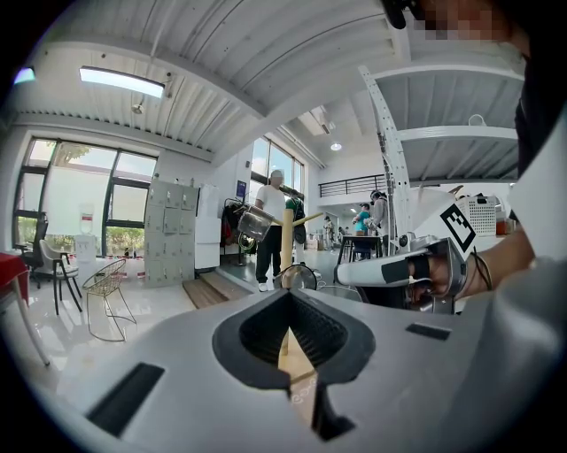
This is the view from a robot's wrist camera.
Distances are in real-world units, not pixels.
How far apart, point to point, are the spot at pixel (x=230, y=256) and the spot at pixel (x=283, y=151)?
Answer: Taking depth into account, the spot at pixel (x=230, y=256) and the spot at pixel (x=283, y=151) are 16.6 ft apart.
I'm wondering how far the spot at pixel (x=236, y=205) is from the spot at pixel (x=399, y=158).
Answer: Measured point to point, the spot at pixel (x=399, y=158) and the spot at pixel (x=236, y=205) are 10.1 ft apart.
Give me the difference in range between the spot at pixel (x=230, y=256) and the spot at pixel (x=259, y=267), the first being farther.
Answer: The camera's distance to the spot at pixel (x=230, y=256) is greater than its distance to the spot at pixel (x=259, y=267) by 4.6 ft.
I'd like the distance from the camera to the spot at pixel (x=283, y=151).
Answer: The z-distance from the camera to the spot at pixel (x=283, y=151) is 18.9 ft.
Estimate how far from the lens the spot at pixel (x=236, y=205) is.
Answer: Looking through the camera, the spot at pixel (x=236, y=205) is about 9.9 ft away.
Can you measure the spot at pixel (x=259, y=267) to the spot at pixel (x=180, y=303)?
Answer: The distance separating the spot at pixel (x=259, y=267) and the spot at pixel (x=180, y=303) is roughly 4.3 ft.
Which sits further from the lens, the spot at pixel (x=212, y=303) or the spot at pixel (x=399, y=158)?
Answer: Between the spot at pixel (x=399, y=158) and the spot at pixel (x=212, y=303), the one lying at greater depth is the spot at pixel (x=212, y=303).
